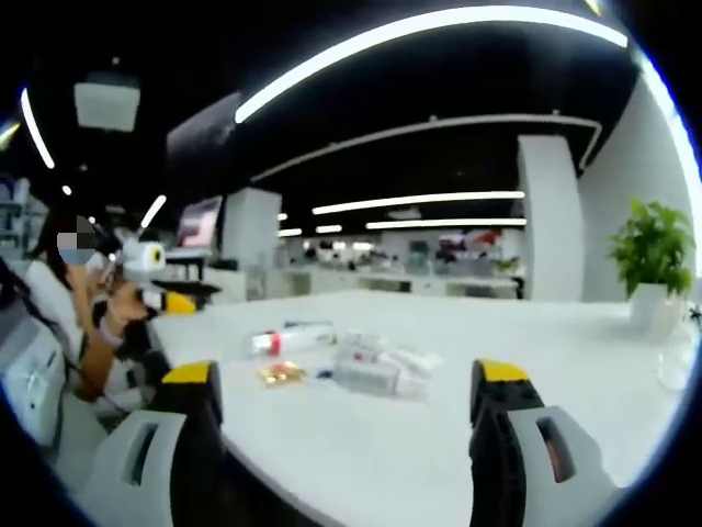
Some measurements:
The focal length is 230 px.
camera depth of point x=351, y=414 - 8.5 inches
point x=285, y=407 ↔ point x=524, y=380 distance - 9.3 inches
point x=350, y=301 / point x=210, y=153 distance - 35.7 inches
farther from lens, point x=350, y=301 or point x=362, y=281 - Point x=362, y=281
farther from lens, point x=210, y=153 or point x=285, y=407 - Point x=210, y=153
